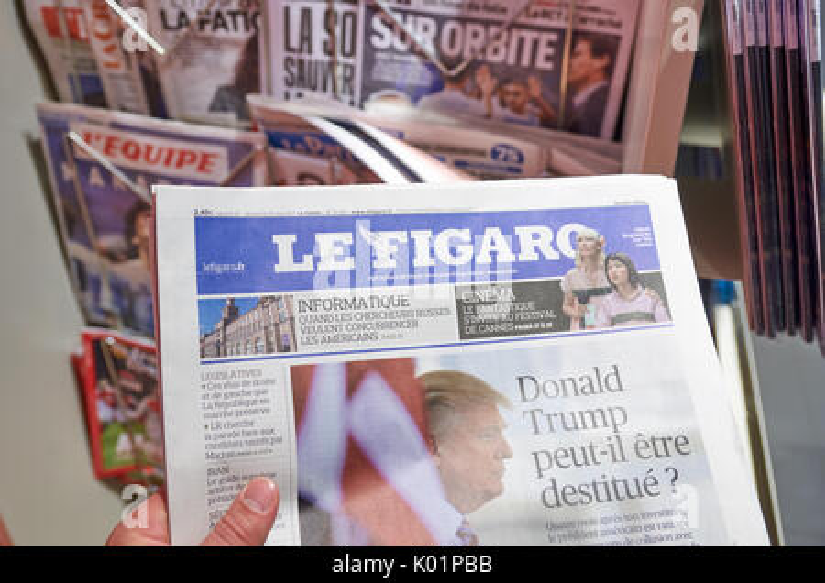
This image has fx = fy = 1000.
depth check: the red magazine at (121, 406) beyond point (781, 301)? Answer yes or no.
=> Yes
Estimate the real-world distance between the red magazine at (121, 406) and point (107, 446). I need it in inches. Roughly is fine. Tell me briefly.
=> The direct distance between the red magazine at (121, 406) and point (107, 446) works out to 2 inches.
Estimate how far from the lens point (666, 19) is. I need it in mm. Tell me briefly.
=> Point (666, 19) is at a depth of 895 millimeters.
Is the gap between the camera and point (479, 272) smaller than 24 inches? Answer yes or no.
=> No
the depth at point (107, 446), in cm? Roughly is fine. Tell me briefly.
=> From the lens, point (107, 446) is about 126 centimeters away.
